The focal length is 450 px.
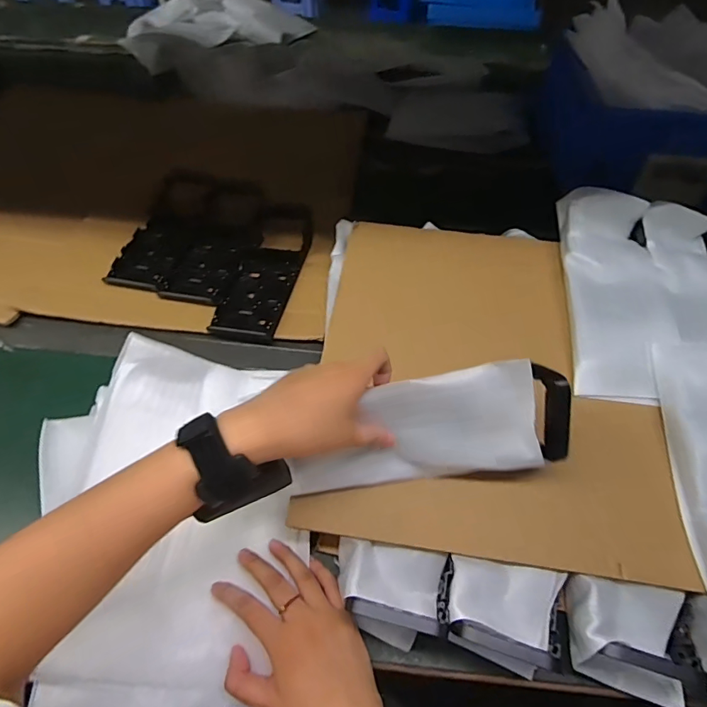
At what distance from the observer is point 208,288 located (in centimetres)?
57.3

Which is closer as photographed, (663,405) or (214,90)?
(663,405)

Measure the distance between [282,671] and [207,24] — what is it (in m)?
1.23

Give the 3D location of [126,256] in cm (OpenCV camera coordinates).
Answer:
(-29.9, -12.8, 59.9)

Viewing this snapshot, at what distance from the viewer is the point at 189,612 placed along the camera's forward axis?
36.2 cm

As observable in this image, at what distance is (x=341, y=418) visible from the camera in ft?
1.07

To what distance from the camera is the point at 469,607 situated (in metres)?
0.33

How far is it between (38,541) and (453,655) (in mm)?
308

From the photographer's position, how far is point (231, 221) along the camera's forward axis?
648 mm

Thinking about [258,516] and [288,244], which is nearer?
[258,516]

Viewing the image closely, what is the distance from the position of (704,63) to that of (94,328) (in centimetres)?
97.6

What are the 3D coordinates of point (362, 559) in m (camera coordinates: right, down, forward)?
(0.007, 0.161, 0.356)

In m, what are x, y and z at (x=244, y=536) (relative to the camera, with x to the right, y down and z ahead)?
(-0.095, 0.161, 0.398)

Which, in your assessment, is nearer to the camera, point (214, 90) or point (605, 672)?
point (605, 672)

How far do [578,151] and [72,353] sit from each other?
0.73 m

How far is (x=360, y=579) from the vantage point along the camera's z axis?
345mm

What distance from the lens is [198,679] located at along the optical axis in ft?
1.13

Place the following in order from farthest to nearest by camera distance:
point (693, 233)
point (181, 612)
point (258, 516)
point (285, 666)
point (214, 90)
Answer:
point (214, 90)
point (693, 233)
point (258, 516)
point (181, 612)
point (285, 666)

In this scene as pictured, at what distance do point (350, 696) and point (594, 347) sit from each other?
0.38 m

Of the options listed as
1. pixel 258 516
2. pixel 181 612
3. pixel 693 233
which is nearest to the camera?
pixel 181 612

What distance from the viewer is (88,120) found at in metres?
0.73

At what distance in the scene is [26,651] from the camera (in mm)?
231

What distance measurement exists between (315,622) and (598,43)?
828mm
